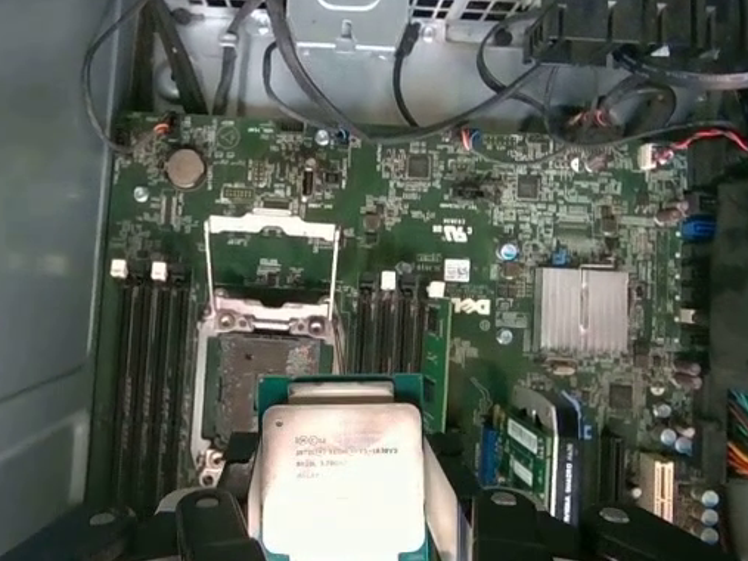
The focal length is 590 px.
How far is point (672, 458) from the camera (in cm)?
29.4
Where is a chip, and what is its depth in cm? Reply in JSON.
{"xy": [419, 163], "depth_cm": 31.1}
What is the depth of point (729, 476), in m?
0.29
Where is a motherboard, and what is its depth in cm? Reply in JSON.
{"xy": [505, 269], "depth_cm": 30.4}
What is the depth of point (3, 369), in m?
0.22
